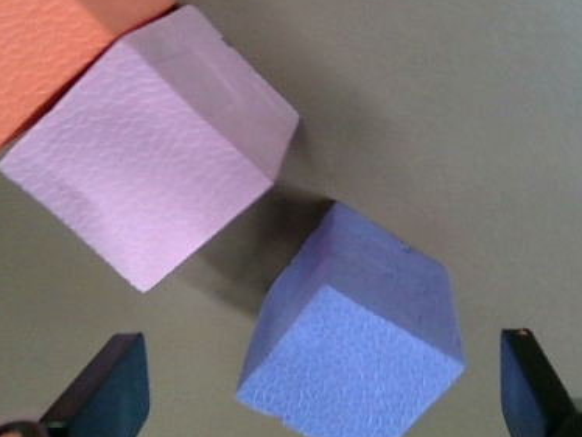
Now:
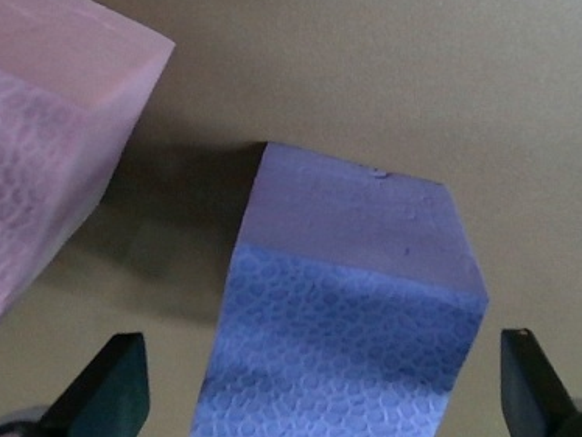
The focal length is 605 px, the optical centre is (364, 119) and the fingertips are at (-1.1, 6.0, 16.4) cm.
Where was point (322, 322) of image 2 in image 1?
[357, 348]
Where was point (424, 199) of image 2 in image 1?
[432, 277]
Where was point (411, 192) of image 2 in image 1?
[424, 268]
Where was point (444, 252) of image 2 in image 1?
[442, 324]
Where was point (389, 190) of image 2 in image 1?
[411, 263]
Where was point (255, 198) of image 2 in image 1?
[331, 249]
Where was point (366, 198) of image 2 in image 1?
[396, 266]
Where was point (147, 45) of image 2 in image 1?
[283, 115]
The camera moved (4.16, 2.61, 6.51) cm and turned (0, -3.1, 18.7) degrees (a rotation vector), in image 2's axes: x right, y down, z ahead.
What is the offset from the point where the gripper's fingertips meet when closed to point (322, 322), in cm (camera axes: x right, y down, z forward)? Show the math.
In image 1: (357, 348)
Lens distortion: small
Corrected for the turn = (357, 348) rotated by (0, 3.1, -18.7) degrees = (463, 334)
Shift in x = 463 - 322 = 141 px
Pixels from centre = 463 - 364 = 99 px
Depth = (focal length * move right - pixels from centre * move ahead) / shift = (605 * 4.16 - 99 * 6.51) / 141 = (2516.8 - 644.49) / 141 = 1872.31 / 141 = 13.3 cm
Right of the camera = (x - centre x) * depth / focal length = (322 - 364) * 13.3 / 605 = -0.9 cm
Down from the camera = (y - centre y) * depth / focal length = (322 - 119) * 13.3 / 605 = 4.5 cm
Offset = (right, down, depth) - fingertips = (-0.9, 4.5, 13.3) - (-1.1, 6.0, 16.4) = (0.2, -1.5, -3.1) cm
Between the fingers? no
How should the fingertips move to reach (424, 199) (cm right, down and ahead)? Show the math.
In image 1: (432, 277)
Lens distortion: small
Corrected for the turn = (432, 277) rotated by (0, 3.1, -18.7) degrees = (513, 243)
Shift in x = 513 - 424 = 89 px
Pixels from centre = 513 - 364 = 149 px
Depth = (focal length * move right - pixels from centre * move ahead) / shift = (605 * 4.16 - 149 * 6.51) / 89 = (2516.8 - 969.99) / 89 = 1546.81 / 89 = 17.4 cm
Right of the camera = (x - centre x) * depth / focal length = (424 - 364) * 17.4 / 605 = 1.7 cm
Down from the camera = (y - centre y) * depth / focal length = (199 - 119) * 17.4 / 605 = 2.3 cm
Offset = (right, down, depth) - fingertips = (1.7, 2.3, 17.4) - (-1.1, 6.0, 16.4) = (2.8, -3.7, 1.0) cm
Between the fingers? no
